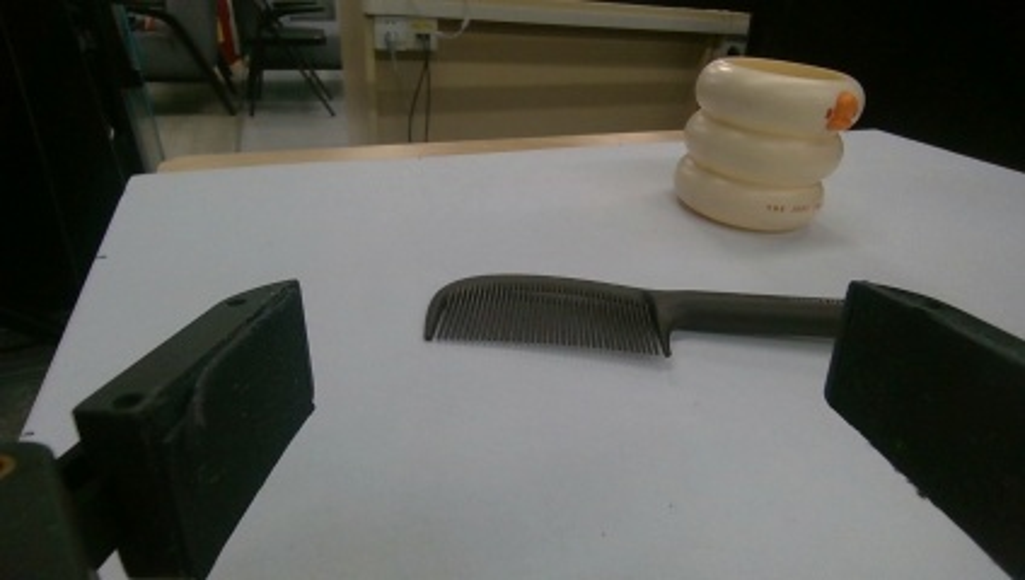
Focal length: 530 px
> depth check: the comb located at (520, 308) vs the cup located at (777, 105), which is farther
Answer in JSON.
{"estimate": "cup"}
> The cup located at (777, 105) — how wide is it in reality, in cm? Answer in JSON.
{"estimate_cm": 9.7}
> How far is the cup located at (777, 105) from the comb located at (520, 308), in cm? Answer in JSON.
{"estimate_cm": 20.7}
